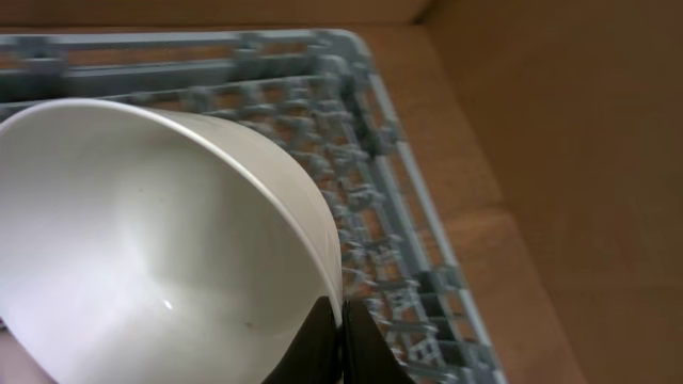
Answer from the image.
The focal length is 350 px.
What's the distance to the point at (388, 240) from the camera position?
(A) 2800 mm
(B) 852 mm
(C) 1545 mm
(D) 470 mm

D

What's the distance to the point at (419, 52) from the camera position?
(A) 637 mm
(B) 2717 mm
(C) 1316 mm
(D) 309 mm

A

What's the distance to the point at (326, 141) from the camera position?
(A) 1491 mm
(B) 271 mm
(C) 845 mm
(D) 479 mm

D

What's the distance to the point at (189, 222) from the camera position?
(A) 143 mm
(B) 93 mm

A

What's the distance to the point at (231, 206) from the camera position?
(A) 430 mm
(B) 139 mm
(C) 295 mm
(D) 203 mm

B

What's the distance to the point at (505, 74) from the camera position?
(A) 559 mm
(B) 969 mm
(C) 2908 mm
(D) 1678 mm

A

